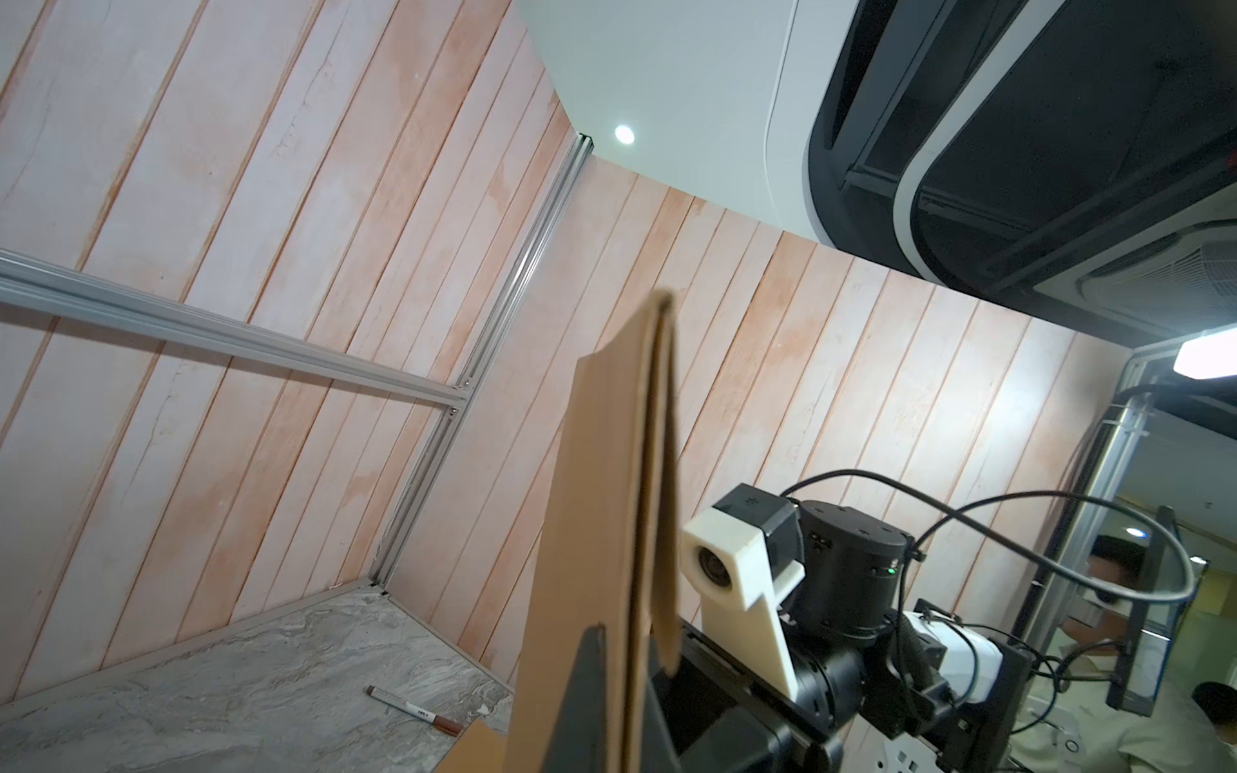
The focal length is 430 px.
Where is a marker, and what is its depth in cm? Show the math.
Position in the image: (453, 728)
Endpoints: (366, 689), (461, 732)
Size in pixels = sqrt((461 - 366)**2 + (732 - 689)**2) = 104 px
True size ~ 14.1 cm
Depth = focal length * true size / size in pixels = 430 * 14.1 / 104 = 58.3 cm
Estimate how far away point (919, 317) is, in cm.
76.9
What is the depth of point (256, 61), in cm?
41.4
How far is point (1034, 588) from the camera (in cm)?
65.9
